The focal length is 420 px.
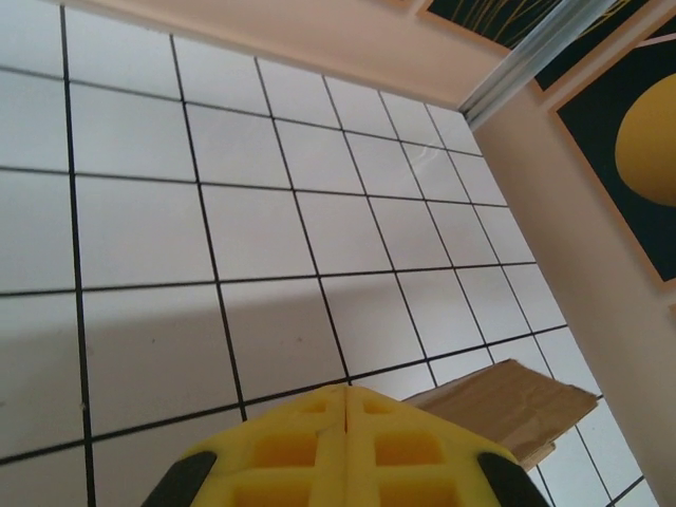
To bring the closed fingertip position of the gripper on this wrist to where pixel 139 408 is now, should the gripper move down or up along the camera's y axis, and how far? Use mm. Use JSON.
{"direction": "down", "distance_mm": 67}

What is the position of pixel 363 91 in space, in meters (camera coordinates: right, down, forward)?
(0.040, -0.238, 0.604)

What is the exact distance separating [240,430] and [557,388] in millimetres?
197

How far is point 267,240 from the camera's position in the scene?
39.4 cm

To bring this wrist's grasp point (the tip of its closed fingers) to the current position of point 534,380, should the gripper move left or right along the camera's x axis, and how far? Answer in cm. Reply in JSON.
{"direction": "right", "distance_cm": 10.4}

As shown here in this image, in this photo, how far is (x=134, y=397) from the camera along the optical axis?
277mm

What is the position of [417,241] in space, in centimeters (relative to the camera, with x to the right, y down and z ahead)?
(9.9, -1.8, 50.7)

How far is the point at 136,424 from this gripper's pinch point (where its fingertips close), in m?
0.23

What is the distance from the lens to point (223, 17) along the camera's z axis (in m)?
0.49

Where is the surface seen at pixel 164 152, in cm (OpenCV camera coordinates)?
(-15.7, -9.4, 38.0)

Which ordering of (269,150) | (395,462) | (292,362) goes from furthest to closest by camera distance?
1. (269,150)
2. (292,362)
3. (395,462)

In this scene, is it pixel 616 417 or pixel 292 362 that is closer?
pixel 292 362

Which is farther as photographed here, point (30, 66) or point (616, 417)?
point (616, 417)

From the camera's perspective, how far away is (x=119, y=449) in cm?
26.0

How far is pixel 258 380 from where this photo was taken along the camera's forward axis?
0.33 m

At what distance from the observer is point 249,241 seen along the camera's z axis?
15.07 inches

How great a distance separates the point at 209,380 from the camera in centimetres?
30.7

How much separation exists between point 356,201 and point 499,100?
1.418 feet

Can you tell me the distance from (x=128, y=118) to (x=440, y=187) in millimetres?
400

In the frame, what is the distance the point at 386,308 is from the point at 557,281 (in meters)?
0.39

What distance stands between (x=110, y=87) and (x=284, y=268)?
0.23m

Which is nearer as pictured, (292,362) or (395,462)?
(395,462)

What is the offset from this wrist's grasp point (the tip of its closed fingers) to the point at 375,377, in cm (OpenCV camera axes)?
(3.5, 7.8, 29.0)

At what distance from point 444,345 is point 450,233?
16.5 cm

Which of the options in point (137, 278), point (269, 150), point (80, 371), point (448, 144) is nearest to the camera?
point (80, 371)

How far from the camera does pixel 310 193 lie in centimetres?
45.1

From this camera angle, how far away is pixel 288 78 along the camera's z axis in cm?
52.8
